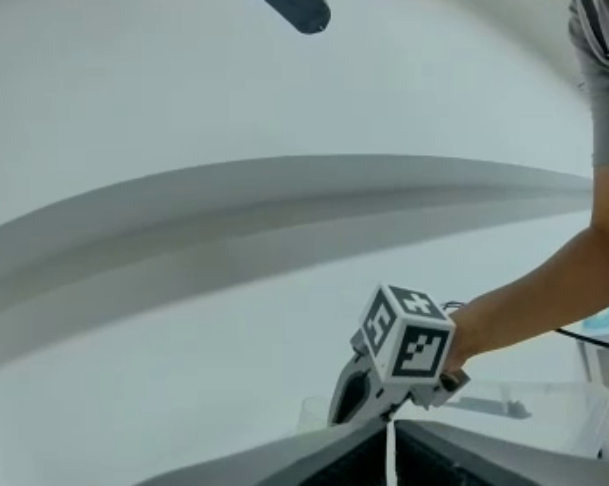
Pick the farther one: pixel column 396, row 44 or pixel column 524, row 198. Answer in a sentence.
=> Of the pair pixel column 396, row 44 and pixel column 524, row 198, the one farther out is pixel column 524, row 198.
Pick the farther one: pixel column 240, row 357 or pixel column 331, row 294. Answer in a sentence.
=> Of the pair pixel column 240, row 357 and pixel column 331, row 294, the one farther out is pixel column 331, row 294.
Pick the farther one: pixel column 410, row 76 or pixel column 398, row 387. Answer in a sentence.
=> Of the pair pixel column 410, row 76 and pixel column 398, row 387, the one farther out is pixel column 410, row 76.
Report the depth value at pixel column 207, row 102. Answer in a sentence.
=> From where the picture was taken, pixel column 207, row 102 is about 43.0 centimeters away.
How far are pixel column 331, row 294 and pixel column 398, row 387 from each other? Answer in a sentence.
=> The actual distance between pixel column 331, row 294 and pixel column 398, row 387 is close to 31.7 centimeters.
Not the pixel distance, the real one: how far is pixel column 524, row 198 from pixel column 240, row 357? Answer in a sentence.
=> Taking depth into account, pixel column 524, row 198 and pixel column 240, row 357 are 111.7 centimeters apart.
